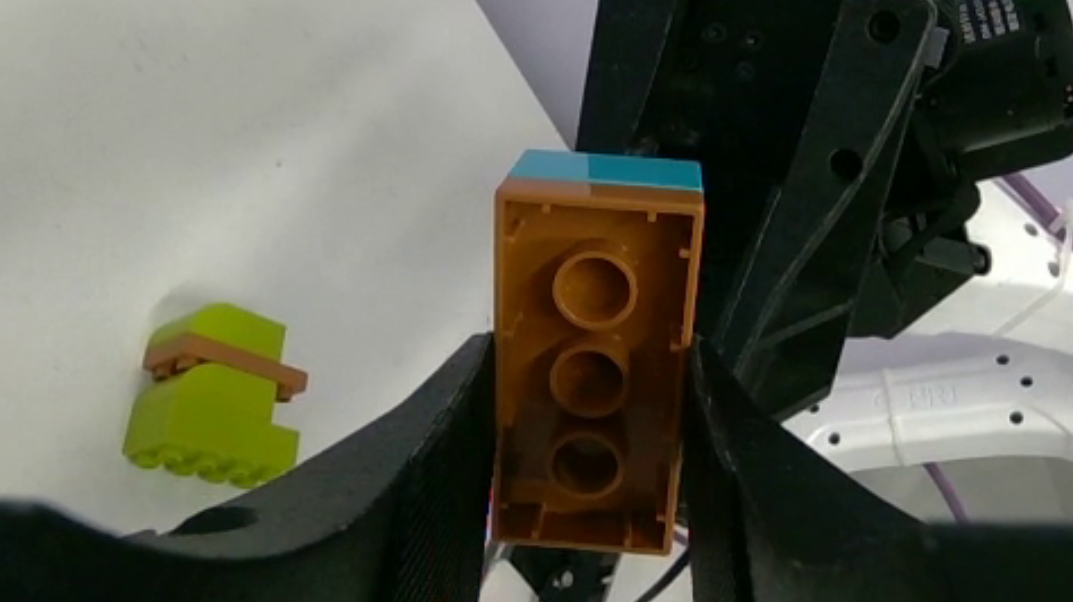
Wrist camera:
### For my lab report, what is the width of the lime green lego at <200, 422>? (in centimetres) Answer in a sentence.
Edge to edge, the lime green lego at <200, 422> spans 4.7cm.

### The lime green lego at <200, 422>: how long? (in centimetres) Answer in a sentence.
Judging from the image, the lime green lego at <200, 422> is about 6.9cm long.

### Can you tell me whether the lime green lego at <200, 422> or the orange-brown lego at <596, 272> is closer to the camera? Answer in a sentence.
Between the lime green lego at <200, 422> and the orange-brown lego at <596, 272>, the one that comes first in depth is the orange-brown lego.

